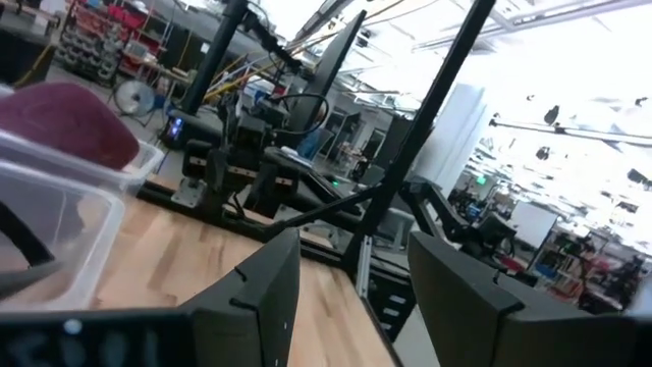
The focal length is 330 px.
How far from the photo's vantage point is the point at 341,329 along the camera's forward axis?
574mm

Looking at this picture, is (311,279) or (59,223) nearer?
(59,223)

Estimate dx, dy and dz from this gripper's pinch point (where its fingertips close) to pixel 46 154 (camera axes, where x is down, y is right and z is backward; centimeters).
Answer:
(-5.3, -30.6, -23.2)

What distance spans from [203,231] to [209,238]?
2.3cm

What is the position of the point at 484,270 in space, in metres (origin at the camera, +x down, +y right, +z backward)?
(0.020, 0.037, -0.077)

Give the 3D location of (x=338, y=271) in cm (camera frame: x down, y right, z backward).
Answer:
(20.9, 2.4, -81.2)

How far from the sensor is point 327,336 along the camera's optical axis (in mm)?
536

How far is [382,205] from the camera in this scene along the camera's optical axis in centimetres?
83.7

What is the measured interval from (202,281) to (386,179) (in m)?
0.49

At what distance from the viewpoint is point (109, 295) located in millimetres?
405

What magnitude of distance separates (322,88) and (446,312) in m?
1.10

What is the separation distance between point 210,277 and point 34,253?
270 millimetres

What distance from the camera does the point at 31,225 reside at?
0.30m

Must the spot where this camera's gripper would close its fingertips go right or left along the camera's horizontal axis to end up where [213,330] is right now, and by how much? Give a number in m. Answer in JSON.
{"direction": "left", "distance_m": 0.024}

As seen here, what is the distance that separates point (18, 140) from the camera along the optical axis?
0.34 metres

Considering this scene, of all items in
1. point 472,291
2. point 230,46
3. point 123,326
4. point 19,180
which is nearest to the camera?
point 123,326

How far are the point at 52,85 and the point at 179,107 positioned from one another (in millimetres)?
674

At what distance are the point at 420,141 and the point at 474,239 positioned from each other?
27.6cm

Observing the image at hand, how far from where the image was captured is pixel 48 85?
39.8cm

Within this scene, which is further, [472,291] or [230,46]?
[230,46]

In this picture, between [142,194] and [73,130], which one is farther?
[142,194]

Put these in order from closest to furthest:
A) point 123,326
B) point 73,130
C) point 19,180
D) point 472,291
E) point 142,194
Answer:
point 123,326
point 472,291
point 19,180
point 73,130
point 142,194

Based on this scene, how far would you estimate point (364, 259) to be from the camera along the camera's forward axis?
80.7 cm

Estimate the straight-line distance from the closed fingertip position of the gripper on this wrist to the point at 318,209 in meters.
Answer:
0.69

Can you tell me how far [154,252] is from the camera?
1.746 feet

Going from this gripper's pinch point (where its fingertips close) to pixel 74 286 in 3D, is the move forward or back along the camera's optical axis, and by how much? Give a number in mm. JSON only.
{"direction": "forward", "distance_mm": 86}

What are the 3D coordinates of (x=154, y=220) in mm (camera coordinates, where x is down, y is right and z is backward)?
(65, -333, -626)
